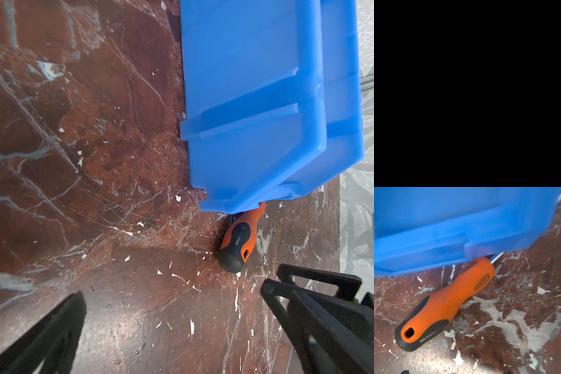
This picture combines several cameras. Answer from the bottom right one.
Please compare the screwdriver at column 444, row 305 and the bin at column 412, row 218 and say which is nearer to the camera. the screwdriver
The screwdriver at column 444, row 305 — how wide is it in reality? approx. 2.5 cm
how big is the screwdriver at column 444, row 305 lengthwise approx. 9.9 cm
